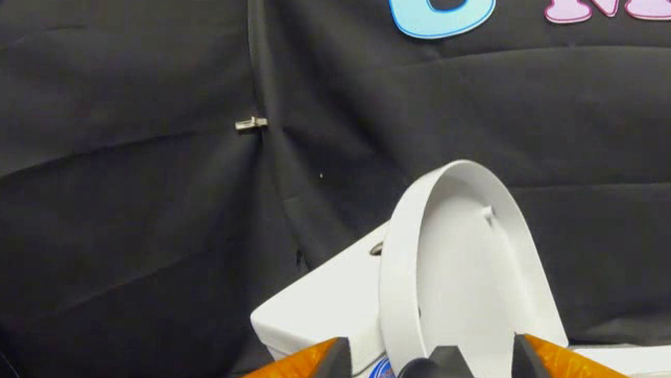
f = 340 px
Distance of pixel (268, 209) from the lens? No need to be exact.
The camera is 99 centimetres from pixel (268, 209).
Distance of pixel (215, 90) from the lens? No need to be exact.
The camera is 89 centimetres from pixel (215, 90).
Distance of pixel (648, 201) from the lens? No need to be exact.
The camera is 51 centimetres from pixel (648, 201).
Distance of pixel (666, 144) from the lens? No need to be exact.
The camera is 46 centimetres from pixel (666, 144).
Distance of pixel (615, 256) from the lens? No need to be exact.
The camera is 58 centimetres from pixel (615, 256).
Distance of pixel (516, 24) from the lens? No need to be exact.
The camera is 60 centimetres from pixel (516, 24).
